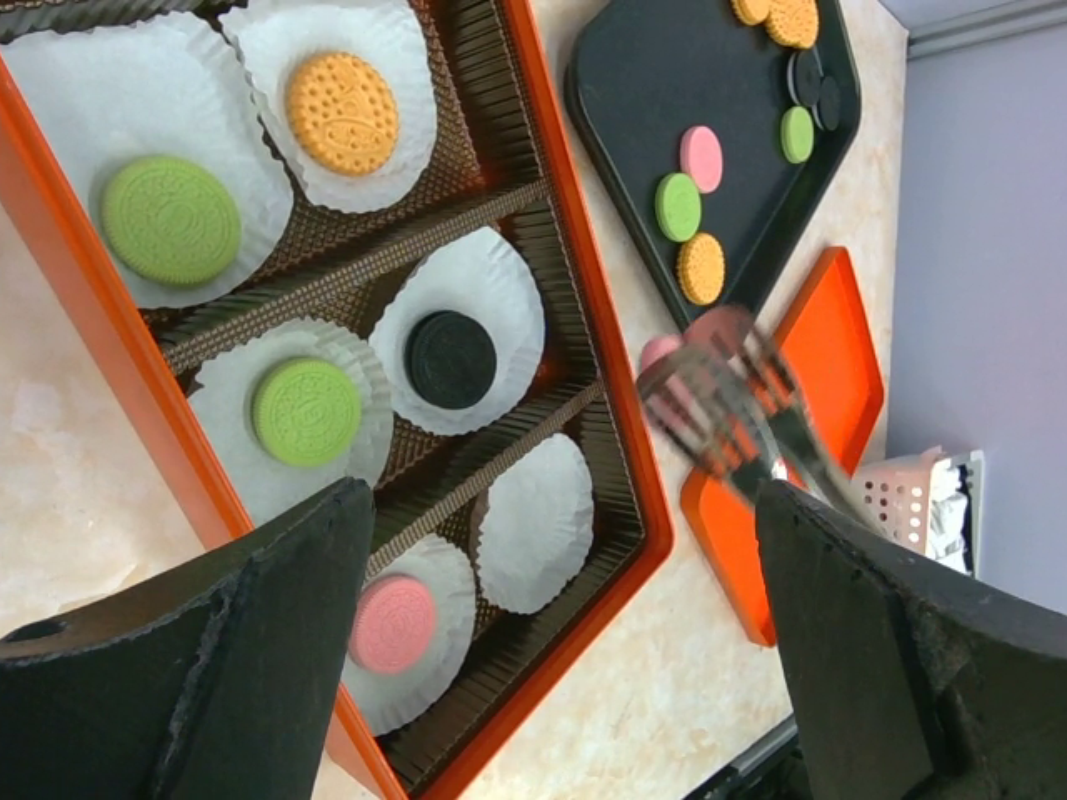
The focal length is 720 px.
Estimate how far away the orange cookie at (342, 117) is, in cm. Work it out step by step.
Actual span ≈ 4.8 cm
Endpoints: (342, 54), (342, 174)
Span in pixels = 174 − 54 = 120 px
Depth = focal length × actual span / span in pixels = 720 × 4.8 / 120 = 28.8 cm
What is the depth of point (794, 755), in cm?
65.9
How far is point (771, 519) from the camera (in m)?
0.14
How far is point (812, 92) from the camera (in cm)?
60.0
